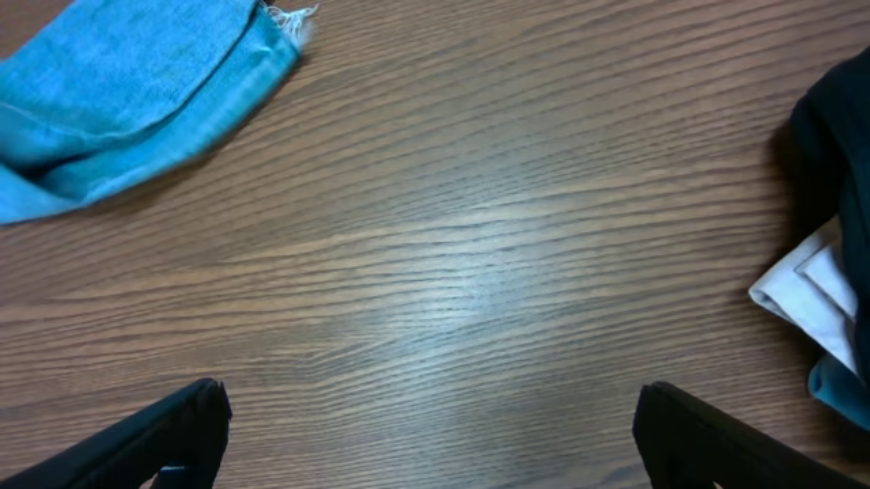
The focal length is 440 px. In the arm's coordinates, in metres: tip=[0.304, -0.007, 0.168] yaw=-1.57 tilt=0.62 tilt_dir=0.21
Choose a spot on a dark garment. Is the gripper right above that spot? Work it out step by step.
Dark garment: pixel (832, 113)
Spot straight below the gripper: (473, 350)
Error right in the picture ≈ 0.166 m
Error up in the picture ≈ 0.111 m
Picture right, in the arm's axes = (cos(yaw), sin(yaw)) = (cos(-1.57), sin(-1.57)) = (0.001, -1.000)
Picture up, in the arm's axes = (-sin(yaw), cos(yaw)) = (1.000, 0.001)
Move = error right × picture right + error up × picture up = 0.166 × (0.001, -1.000) + 0.111 × (1.000, 0.001) = (0.111, -0.166) m
Target = tip + move = (0.304, -0.007) + (0.111, -0.166) = (0.415, -0.173) m
Length of the move = √(0.111² + (-0.166)²) = 0.200 m
Lined up (within 0.02 m)? 0.200 ≥ 0.02, so no
